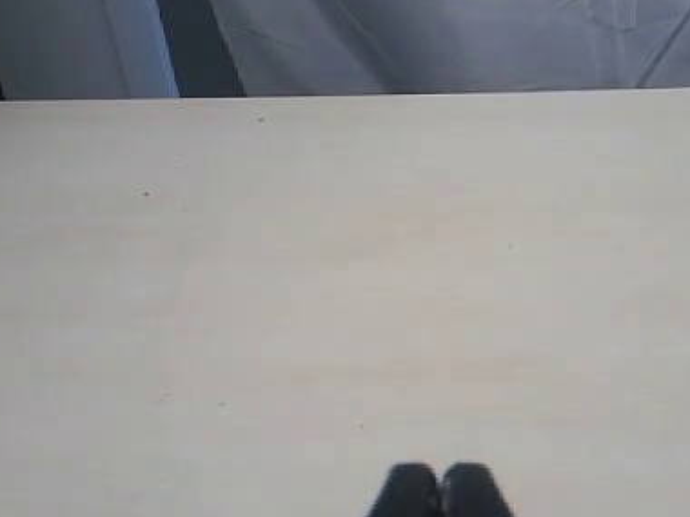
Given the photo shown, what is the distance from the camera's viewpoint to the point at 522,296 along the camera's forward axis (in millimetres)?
431

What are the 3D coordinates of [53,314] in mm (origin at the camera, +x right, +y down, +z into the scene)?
(-142, 28, 457)

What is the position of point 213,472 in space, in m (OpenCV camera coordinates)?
(-0.051, 0.084, 0.353)

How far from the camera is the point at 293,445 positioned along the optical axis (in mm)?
361

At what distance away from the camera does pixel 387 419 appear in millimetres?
367

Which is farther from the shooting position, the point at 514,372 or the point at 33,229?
the point at 33,229

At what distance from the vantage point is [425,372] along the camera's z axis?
0.389 metres

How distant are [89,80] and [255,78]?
0.166 metres

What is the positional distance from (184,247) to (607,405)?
9.81 inches

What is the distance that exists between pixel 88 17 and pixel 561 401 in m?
0.684

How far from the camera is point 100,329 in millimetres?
443

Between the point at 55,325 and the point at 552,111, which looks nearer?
the point at 55,325

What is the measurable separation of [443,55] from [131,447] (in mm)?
499

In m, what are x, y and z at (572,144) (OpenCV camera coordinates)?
(0.147, -0.074, 0.568)

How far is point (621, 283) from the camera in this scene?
432 mm

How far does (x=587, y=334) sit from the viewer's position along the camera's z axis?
0.401m

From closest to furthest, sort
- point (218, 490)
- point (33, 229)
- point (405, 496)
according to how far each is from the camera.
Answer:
point (405, 496), point (218, 490), point (33, 229)

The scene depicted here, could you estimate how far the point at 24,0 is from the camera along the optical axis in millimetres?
884

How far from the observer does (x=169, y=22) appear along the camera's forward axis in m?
0.899

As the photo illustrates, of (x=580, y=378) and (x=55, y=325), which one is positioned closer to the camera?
(x=580, y=378)

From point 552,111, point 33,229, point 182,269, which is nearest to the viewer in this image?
point 182,269

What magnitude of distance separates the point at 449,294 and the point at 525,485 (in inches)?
5.08

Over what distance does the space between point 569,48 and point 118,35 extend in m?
0.441
